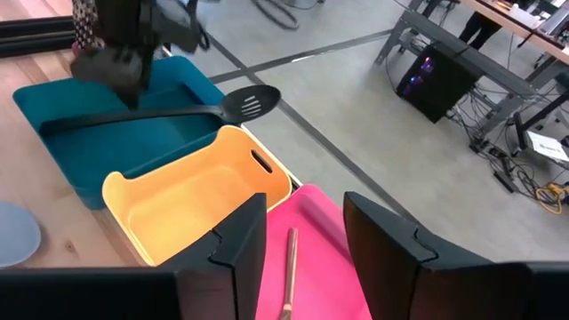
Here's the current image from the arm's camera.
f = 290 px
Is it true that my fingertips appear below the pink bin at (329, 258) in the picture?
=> No
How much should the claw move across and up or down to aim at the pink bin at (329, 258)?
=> Right 5.7 centimetres, then down 23.2 centimetres
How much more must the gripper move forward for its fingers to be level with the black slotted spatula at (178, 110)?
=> ~32.9 centimetres
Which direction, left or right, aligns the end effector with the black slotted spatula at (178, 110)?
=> Left
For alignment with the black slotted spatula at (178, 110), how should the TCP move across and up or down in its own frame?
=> Left 16.7 centimetres, then down 3.0 centimetres
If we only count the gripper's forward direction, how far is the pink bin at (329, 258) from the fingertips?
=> ~25.0 centimetres
